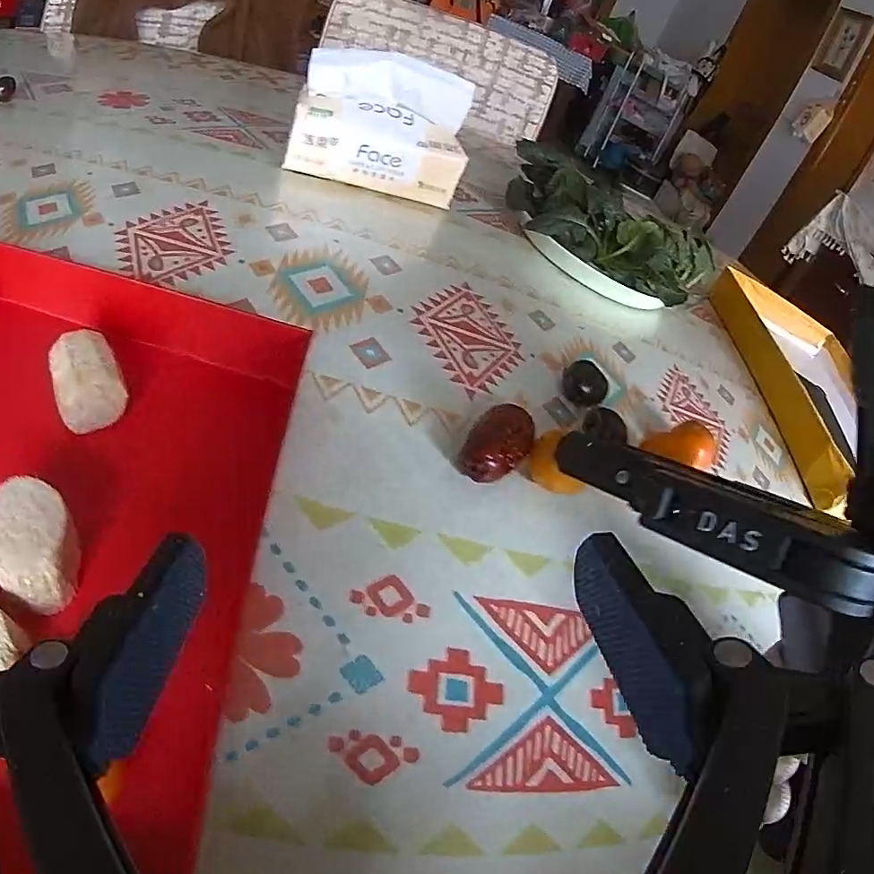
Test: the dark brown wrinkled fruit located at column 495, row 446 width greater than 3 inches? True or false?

false

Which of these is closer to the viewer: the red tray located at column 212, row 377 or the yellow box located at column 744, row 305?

the red tray

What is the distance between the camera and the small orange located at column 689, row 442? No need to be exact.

11 inches

